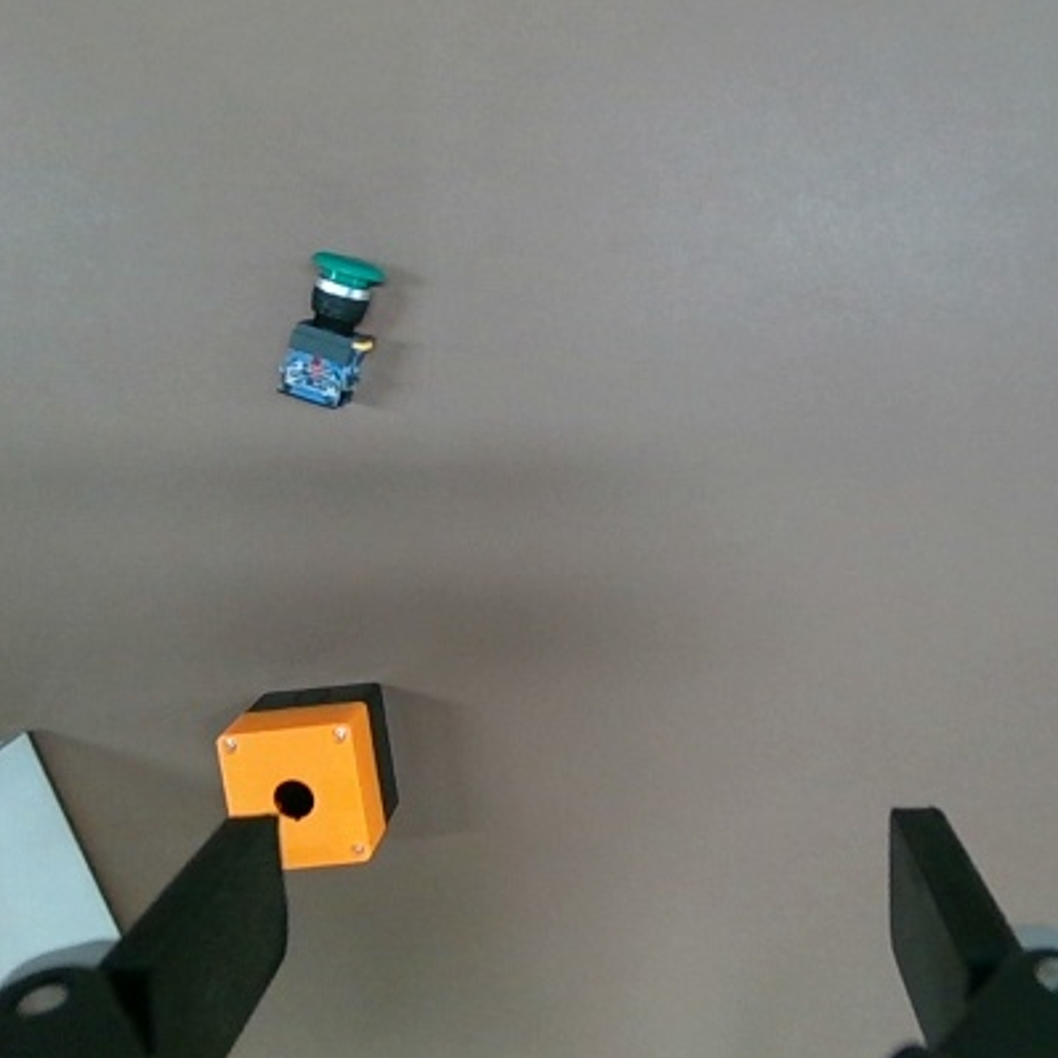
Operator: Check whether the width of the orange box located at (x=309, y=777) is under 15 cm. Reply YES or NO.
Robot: YES
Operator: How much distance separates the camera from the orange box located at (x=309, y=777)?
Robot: I'd estimate 53.9 cm.
